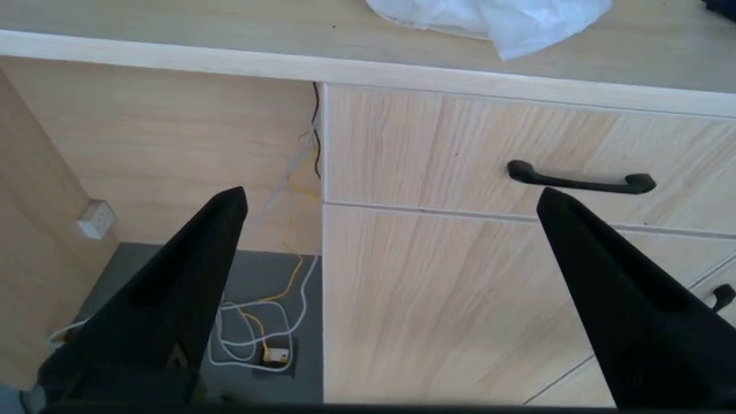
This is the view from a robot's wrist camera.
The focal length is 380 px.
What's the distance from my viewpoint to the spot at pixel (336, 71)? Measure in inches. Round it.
Around 11 inches.

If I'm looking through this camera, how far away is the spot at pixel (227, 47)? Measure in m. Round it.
It's 0.28 metres away.

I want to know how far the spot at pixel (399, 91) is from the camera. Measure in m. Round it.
It's roughly 0.29 metres from the lens.

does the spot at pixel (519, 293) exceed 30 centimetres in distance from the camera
yes

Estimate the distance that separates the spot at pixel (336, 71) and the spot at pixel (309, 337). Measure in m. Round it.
approx 0.91 metres

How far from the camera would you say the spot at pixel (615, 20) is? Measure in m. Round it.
Close to 0.34 metres.

